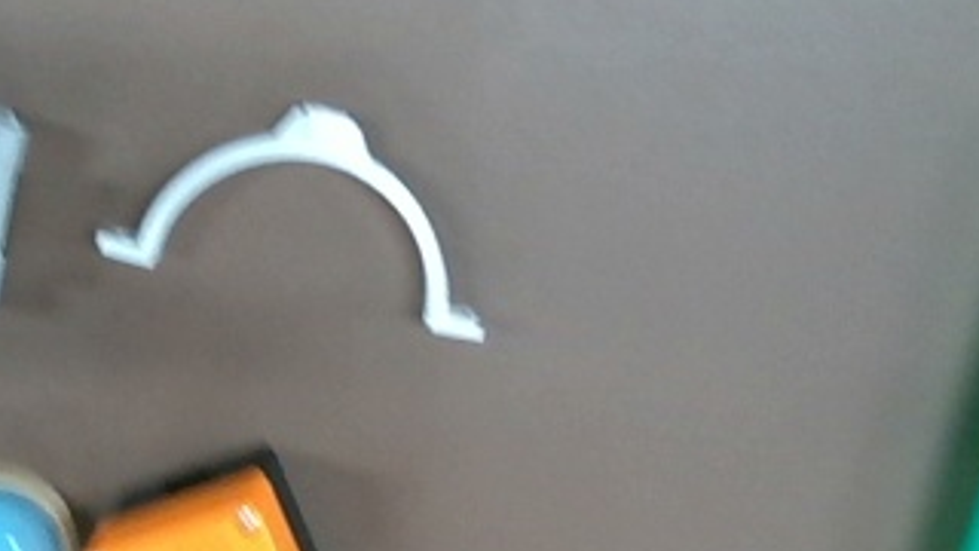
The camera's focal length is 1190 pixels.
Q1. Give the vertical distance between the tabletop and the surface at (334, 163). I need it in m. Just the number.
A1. 0.016

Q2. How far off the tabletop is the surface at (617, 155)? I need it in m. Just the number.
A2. 0.000

